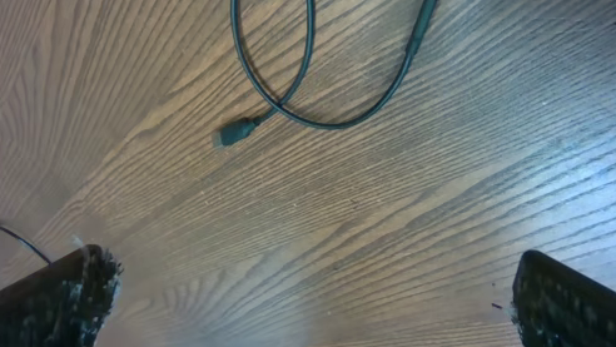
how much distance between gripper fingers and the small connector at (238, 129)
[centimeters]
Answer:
22.9 cm
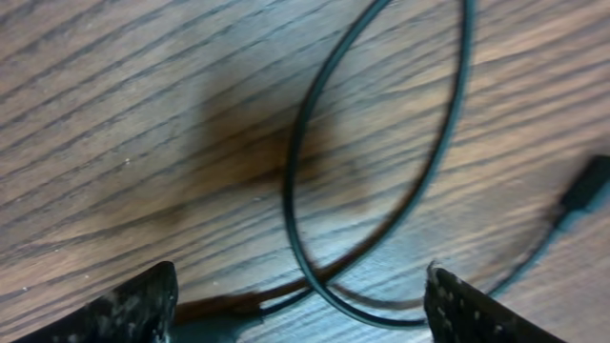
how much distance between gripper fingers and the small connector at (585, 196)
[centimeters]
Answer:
12.4 cm
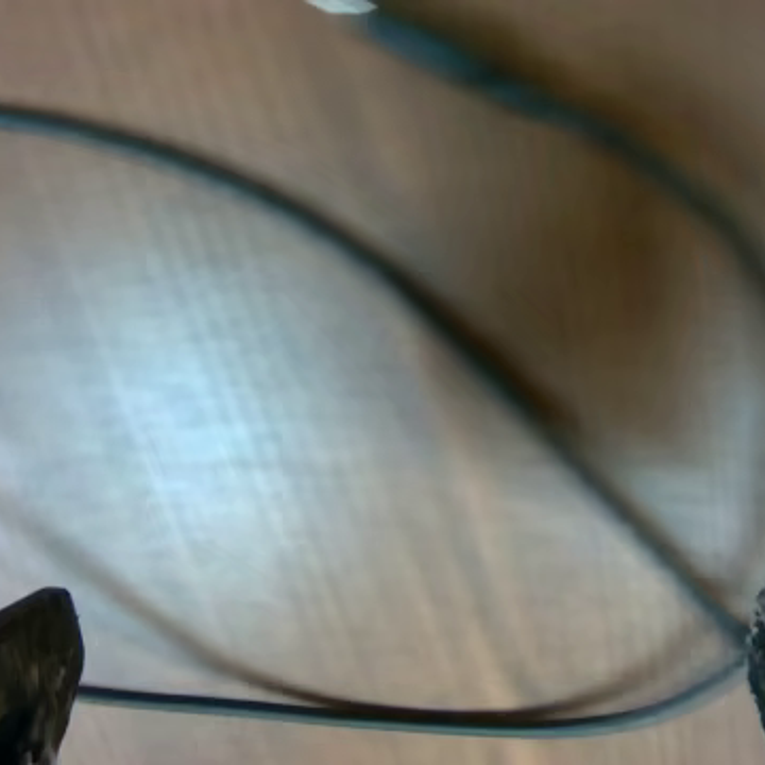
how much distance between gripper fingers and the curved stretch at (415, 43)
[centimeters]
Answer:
10.2 cm
